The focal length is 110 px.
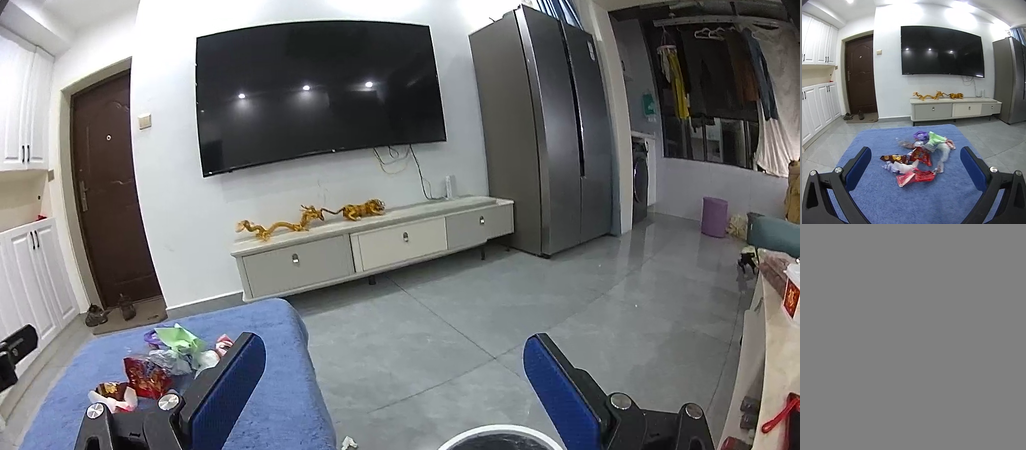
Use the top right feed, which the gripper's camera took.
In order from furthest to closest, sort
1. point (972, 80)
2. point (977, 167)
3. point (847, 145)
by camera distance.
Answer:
point (972, 80)
point (847, 145)
point (977, 167)

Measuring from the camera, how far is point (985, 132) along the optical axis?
1341mm

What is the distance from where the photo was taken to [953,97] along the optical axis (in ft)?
5.51

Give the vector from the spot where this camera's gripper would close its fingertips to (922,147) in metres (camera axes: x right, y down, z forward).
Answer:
(0.026, 0.081, 0.215)

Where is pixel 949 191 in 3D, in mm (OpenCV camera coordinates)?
(99, 220, 221)

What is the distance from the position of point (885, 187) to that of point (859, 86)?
2.44 m

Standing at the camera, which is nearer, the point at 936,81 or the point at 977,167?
the point at 977,167

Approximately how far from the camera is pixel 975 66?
160.3cm

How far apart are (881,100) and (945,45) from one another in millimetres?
1460

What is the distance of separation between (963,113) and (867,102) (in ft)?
6.76

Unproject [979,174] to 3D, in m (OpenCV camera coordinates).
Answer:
(0.054, 0.052, 0.064)

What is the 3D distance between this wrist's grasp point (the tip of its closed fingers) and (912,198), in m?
0.20

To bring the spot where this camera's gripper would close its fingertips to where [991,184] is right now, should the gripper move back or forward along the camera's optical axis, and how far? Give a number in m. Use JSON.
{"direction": "back", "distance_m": 0.084}

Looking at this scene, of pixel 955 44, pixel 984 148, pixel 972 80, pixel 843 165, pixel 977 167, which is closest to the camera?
pixel 977 167

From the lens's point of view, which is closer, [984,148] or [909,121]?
[984,148]

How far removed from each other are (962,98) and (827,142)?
2.40m

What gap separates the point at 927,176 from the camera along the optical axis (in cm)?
26.3

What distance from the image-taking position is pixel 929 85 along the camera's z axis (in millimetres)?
1736

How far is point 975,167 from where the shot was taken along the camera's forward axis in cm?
7.2

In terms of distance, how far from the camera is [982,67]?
1.61 m

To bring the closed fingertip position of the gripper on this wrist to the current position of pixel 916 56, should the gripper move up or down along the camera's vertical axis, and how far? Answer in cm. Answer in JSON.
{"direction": "up", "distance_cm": 92.5}

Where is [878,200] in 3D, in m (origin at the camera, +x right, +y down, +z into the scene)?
(-0.097, 0.236, 0.198)

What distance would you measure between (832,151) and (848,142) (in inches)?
11.86

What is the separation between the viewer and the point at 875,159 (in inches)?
14.44

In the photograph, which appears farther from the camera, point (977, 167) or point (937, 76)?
point (937, 76)

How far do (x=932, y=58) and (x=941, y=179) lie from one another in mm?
1687

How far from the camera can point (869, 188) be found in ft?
0.77
